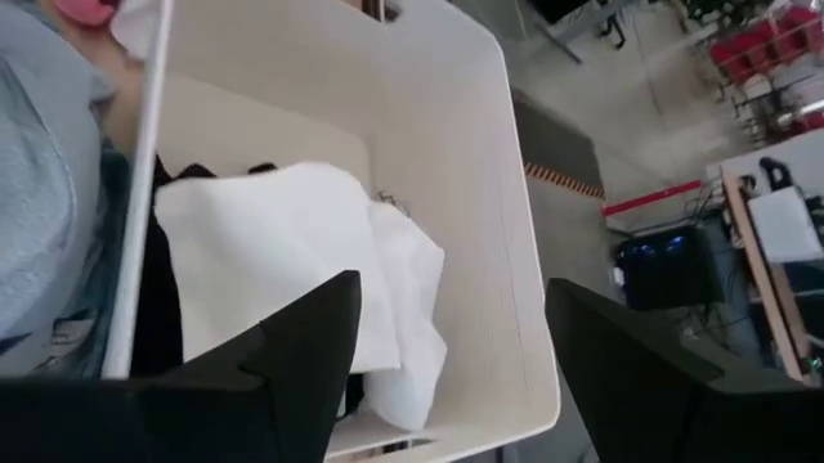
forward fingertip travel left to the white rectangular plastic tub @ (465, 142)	13.7 inches
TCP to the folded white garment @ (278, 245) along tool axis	5.2 inches
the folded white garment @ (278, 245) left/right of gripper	left
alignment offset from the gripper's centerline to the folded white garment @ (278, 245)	3.4 inches left; 1.5 inches down
